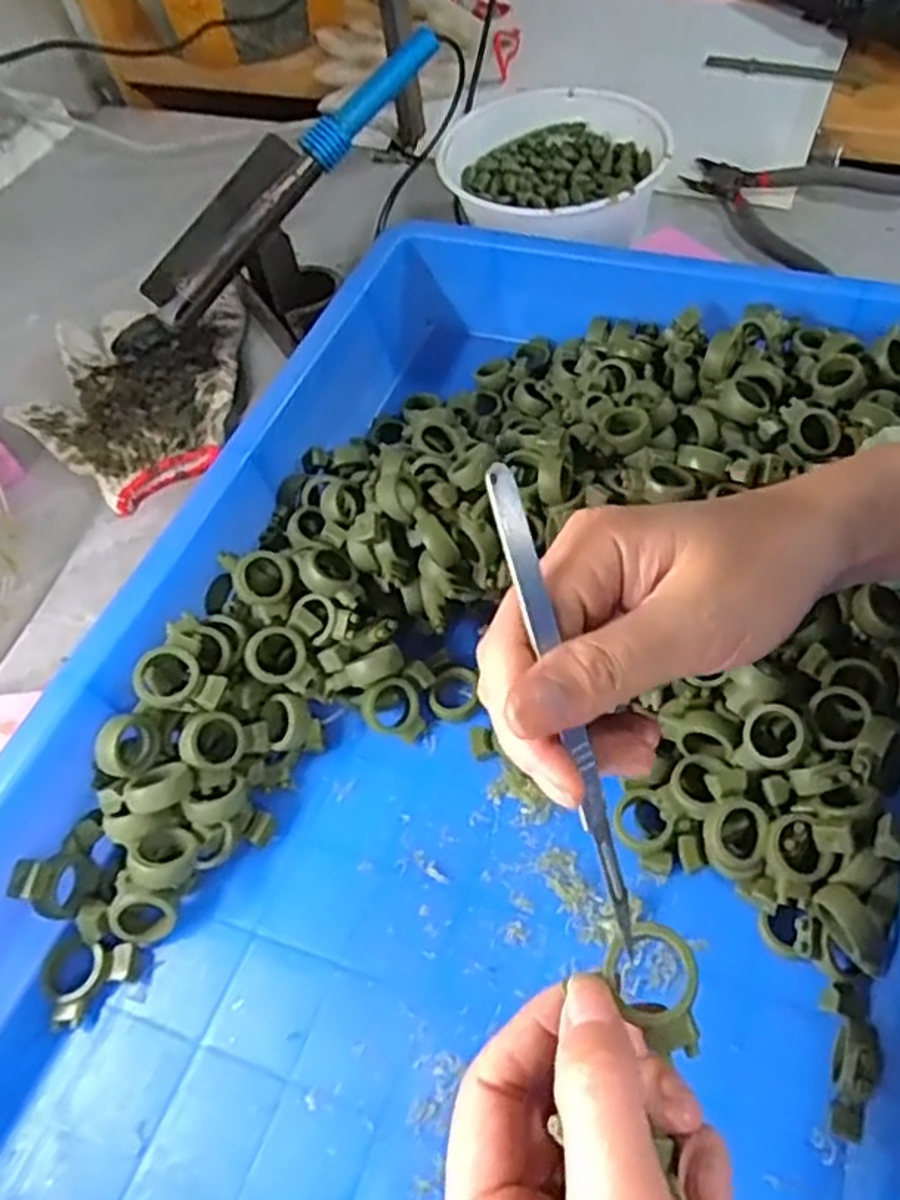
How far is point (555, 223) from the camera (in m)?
0.599
